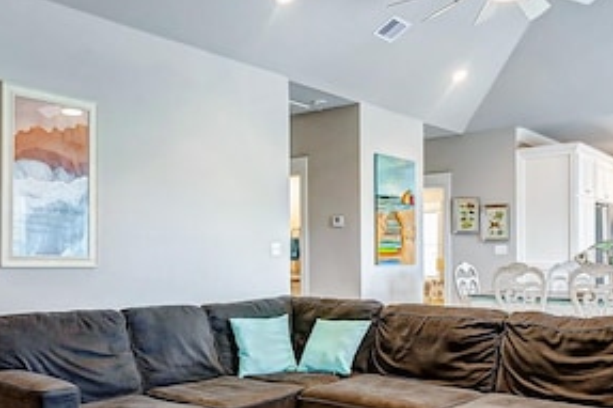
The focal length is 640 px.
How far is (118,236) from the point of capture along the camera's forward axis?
4476mm

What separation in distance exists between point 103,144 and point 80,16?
83 cm

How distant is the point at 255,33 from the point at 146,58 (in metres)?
0.87

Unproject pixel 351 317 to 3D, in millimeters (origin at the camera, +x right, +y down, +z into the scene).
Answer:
(300, 759, 4213)

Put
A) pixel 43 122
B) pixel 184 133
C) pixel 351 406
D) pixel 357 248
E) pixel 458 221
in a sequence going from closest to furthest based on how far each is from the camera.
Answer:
1. pixel 351 406
2. pixel 43 122
3. pixel 184 133
4. pixel 357 248
5. pixel 458 221

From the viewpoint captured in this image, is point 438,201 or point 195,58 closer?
point 195,58

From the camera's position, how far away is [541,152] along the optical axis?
25.9 ft

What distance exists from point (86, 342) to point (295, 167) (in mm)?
3872

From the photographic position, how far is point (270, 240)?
5622 mm

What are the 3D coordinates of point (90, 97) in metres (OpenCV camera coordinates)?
(-1.44, -0.70, 4.39)

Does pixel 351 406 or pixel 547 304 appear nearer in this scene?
pixel 351 406

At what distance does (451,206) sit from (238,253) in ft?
12.9

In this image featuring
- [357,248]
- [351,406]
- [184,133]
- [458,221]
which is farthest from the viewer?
[458,221]

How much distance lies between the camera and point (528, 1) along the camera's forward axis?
4.02 m

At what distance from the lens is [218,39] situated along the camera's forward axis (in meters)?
5.02

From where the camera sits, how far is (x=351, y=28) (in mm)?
5470

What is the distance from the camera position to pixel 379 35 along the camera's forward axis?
18.7ft

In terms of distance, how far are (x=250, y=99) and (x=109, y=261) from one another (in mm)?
1888

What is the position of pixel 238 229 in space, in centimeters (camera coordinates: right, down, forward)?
(-57, 22, 534)

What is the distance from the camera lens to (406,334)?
393cm

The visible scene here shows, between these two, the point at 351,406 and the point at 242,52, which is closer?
the point at 351,406

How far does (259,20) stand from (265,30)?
0.47 feet

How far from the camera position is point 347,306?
430 centimetres
